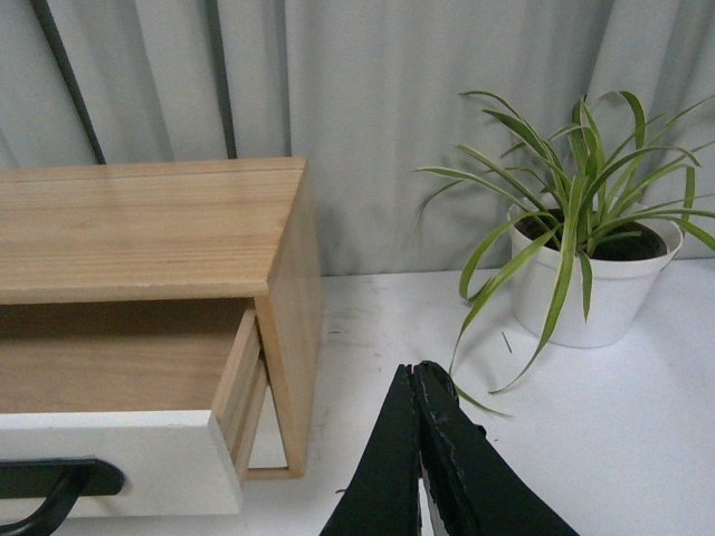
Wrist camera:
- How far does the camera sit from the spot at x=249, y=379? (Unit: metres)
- 0.283 m
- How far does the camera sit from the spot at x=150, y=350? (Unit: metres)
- 0.352 m
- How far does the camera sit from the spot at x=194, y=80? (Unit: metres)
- 0.490 m
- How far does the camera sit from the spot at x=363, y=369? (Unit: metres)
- 0.516 m
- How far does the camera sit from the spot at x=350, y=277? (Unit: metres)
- 0.680 m
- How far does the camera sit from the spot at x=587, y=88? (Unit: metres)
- 0.521 m
